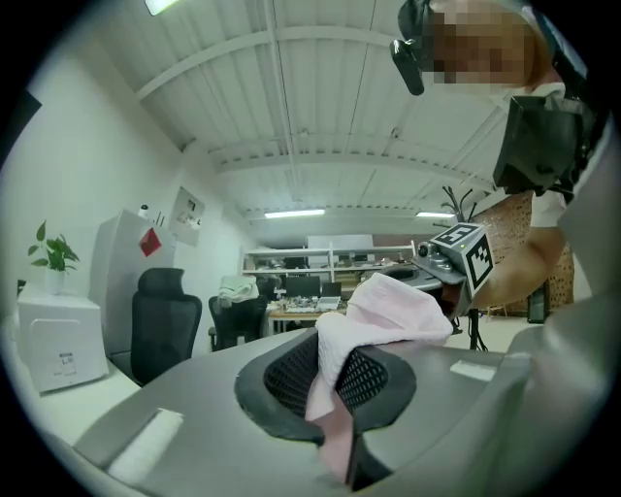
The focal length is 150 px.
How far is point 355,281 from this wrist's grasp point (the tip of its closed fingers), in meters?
2.942

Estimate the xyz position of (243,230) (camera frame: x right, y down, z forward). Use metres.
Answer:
(-1.681, -0.487, 3.235)

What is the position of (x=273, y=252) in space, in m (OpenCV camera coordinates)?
(-0.904, 0.037, 3.132)

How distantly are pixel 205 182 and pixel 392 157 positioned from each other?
2.717 metres

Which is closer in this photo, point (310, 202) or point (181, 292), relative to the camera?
point (181, 292)

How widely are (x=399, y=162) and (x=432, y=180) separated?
1.026 metres

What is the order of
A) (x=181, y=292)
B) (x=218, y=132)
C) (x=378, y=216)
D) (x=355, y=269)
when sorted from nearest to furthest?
(x=181, y=292) → (x=218, y=132) → (x=355, y=269) → (x=378, y=216)

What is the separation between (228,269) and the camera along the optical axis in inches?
99.40

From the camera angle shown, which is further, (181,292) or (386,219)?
(386,219)

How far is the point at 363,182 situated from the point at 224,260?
2.887m

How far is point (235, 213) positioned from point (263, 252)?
105.5 centimetres

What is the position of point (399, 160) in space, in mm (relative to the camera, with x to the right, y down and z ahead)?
(1284, -1378, 1841)

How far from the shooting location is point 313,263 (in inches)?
162.68

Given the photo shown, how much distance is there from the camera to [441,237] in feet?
0.599

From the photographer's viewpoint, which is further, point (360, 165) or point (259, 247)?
point (259, 247)

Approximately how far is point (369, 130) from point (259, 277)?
351.5cm

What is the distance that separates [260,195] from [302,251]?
1.463m

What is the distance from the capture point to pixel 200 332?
4.751 feet

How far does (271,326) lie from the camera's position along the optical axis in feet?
5.799

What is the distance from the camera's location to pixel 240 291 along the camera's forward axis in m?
1.014

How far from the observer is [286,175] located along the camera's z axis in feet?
7.467

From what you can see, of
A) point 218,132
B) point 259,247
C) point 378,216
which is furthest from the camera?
point 259,247

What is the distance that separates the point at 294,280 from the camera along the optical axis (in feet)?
8.320

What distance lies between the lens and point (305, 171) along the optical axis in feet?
7.254

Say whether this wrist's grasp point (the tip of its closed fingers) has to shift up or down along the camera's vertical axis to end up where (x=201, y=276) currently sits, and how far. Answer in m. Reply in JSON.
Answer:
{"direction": "down", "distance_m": 0.271}

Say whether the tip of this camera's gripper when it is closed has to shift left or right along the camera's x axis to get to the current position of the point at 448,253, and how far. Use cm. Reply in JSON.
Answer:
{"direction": "right", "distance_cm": 16.8}

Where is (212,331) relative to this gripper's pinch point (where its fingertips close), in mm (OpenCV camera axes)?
(-1096, 800, 1147)
